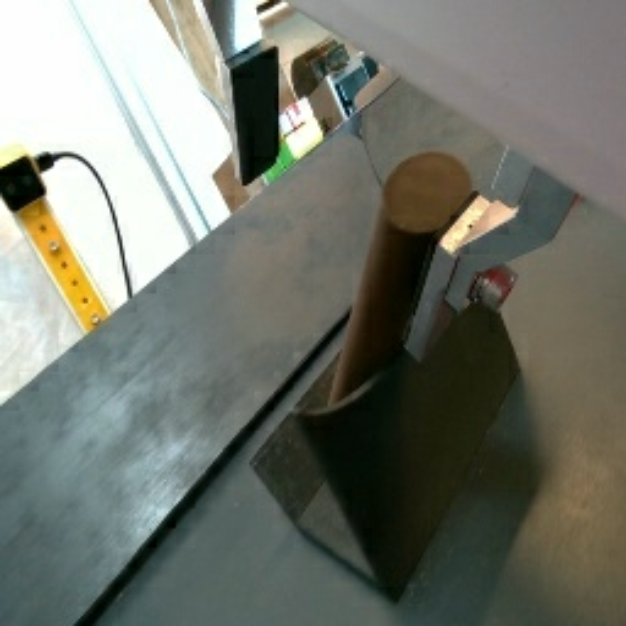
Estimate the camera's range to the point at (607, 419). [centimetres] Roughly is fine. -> ~16 centimetres
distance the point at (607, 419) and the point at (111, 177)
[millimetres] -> ~578 millimetres
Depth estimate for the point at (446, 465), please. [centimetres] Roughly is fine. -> ~18 centimetres
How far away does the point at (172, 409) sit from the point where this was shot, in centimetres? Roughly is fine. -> ~37 centimetres
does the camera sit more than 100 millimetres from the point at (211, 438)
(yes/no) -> Yes
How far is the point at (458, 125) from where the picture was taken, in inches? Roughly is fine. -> ~17 inches
